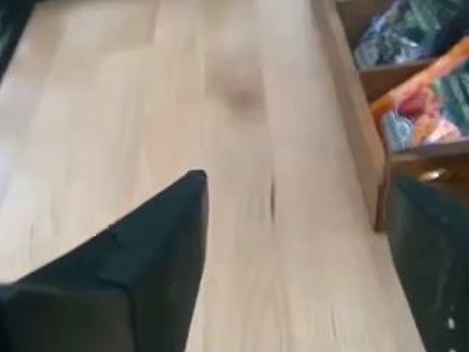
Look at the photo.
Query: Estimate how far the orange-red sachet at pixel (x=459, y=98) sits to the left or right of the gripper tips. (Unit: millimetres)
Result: 98 right
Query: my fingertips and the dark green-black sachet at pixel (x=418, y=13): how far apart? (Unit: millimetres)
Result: 230
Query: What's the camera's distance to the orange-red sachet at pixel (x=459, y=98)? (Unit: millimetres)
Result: 248
